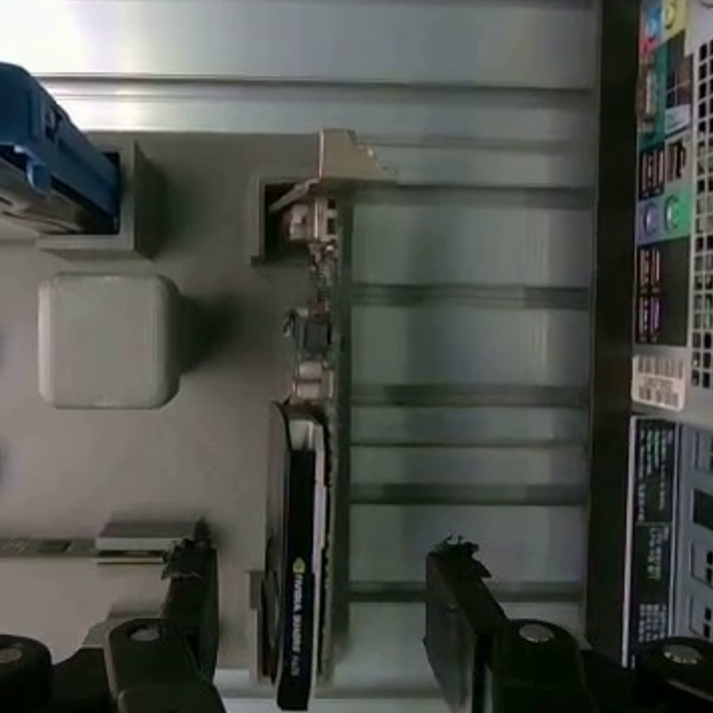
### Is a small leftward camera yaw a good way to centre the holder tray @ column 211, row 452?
yes

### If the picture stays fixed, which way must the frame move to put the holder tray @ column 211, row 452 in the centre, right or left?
left

